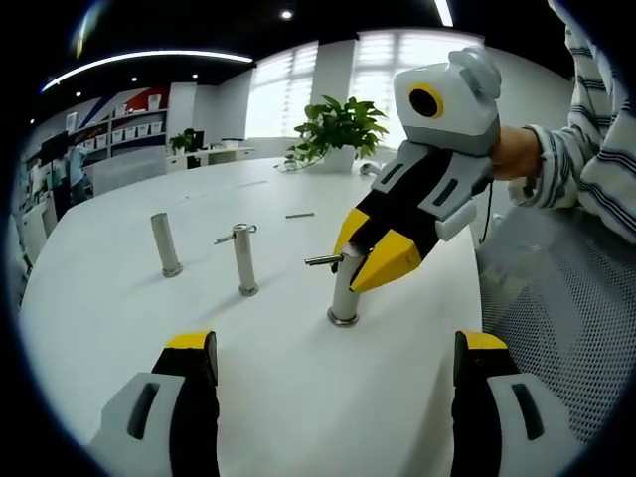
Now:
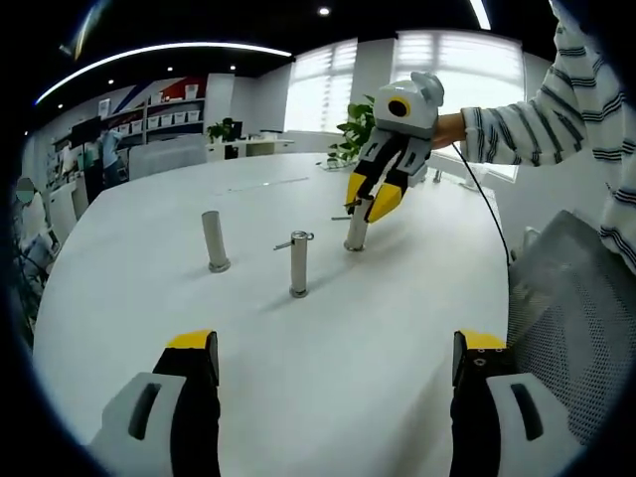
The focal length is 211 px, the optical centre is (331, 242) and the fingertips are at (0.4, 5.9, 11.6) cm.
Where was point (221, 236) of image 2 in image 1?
[171, 237]
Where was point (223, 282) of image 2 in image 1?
[175, 286]
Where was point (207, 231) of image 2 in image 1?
[157, 234]
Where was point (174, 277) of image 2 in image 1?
[131, 285]
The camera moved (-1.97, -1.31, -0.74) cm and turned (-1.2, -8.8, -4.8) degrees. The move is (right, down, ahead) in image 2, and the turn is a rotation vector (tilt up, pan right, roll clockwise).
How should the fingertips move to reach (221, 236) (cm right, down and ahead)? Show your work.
Match in image 1: (171, 237)
Lens distortion: too large to triangulate
Depth by eye: about 20.2 cm
Right of the camera: about -11.7 cm
Down from the camera: about -0.7 cm
Offset = (right, down, depth) - fingertips = (-11.7, -0.7, 20.2) - (0.4, 5.9, 11.6) = (-12.1, -6.6, 8.6) cm
Would closing now pinch that exact spot? no
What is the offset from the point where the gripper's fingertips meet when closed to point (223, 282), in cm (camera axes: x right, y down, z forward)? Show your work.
Match in image 1: (175, 286)
Lens distortion: too large to triangulate
Depth by eye: about 19.6 cm
Right of the camera: about -11.4 cm
Down from the camera: about 4.1 cm
Offset = (right, down, depth) - fingertips = (-11.4, 4.1, 19.6) - (0.4, 5.9, 11.6) = (-11.8, -1.8, 8.0) cm
Would closing now pinch that exact spot? no
